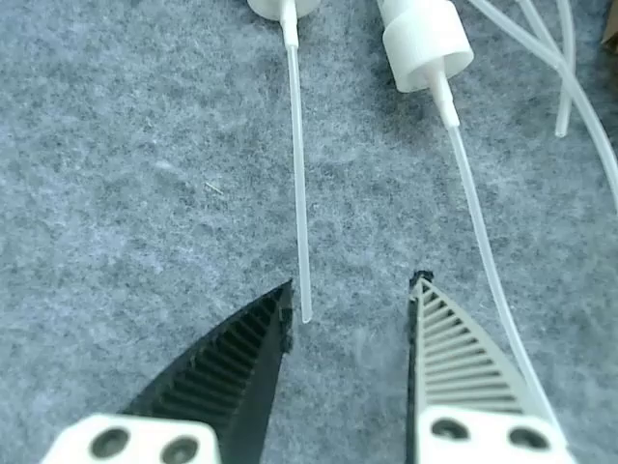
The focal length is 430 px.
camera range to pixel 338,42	14.1 cm
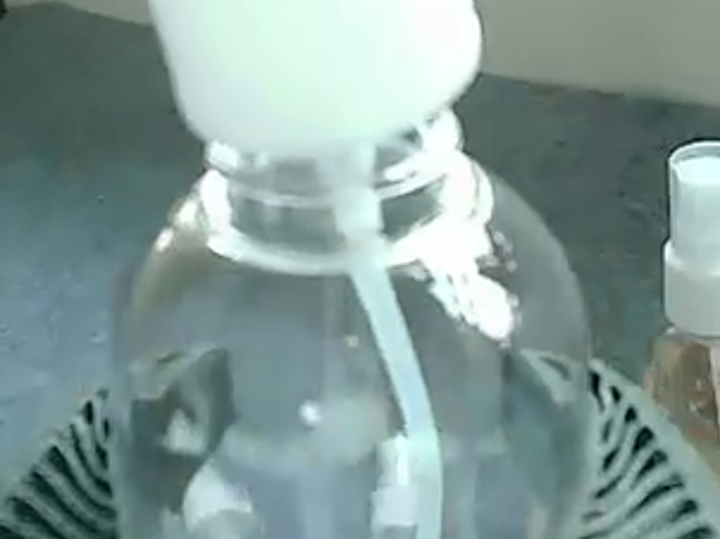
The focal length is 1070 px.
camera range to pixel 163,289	9.6 cm
